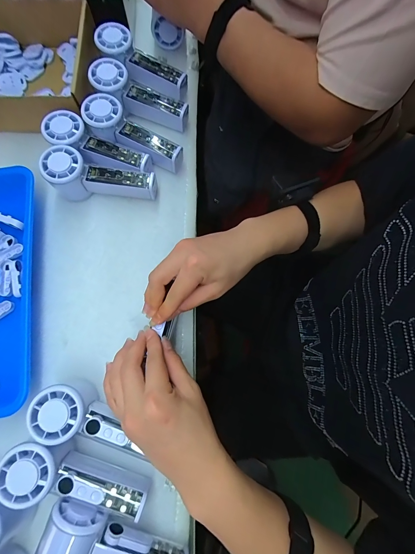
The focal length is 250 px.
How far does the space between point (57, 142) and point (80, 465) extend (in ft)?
1.353

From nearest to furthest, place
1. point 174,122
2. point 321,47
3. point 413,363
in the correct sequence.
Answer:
point 413,363, point 321,47, point 174,122

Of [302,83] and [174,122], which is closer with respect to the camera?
[302,83]

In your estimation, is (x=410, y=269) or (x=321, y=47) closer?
(x=410, y=269)

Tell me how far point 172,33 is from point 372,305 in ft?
1.835

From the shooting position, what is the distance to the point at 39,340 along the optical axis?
0.344 metres

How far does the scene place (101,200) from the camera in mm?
394

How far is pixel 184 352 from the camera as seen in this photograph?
34.4 cm

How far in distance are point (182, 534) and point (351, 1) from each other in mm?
601

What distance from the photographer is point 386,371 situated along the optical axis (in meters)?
0.241

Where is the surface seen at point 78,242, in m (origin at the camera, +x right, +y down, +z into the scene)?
(-0.195, -0.053, 0.386)

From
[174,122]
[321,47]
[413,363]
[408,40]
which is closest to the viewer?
[413,363]

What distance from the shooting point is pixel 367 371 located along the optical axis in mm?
267

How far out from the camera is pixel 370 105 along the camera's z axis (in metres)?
0.309

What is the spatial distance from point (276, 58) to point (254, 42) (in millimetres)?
38

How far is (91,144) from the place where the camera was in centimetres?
37.5

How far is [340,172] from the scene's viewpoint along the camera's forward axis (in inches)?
28.53

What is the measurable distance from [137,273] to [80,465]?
235 millimetres

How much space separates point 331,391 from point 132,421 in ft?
0.834

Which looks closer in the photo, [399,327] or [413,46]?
[399,327]

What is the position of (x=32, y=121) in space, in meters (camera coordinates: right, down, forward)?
(-0.268, -0.239, 0.391)

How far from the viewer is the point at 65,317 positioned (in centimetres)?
35.6

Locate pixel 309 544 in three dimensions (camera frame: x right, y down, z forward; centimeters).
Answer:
(9.5, 25.1, 23.9)
